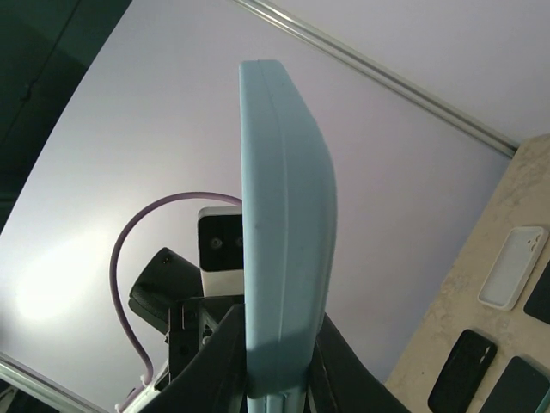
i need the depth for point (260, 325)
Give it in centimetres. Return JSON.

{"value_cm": 6.2}

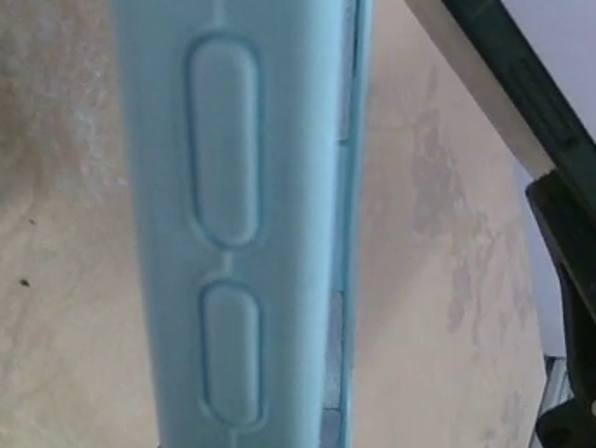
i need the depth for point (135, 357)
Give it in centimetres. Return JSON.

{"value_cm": 20.0}

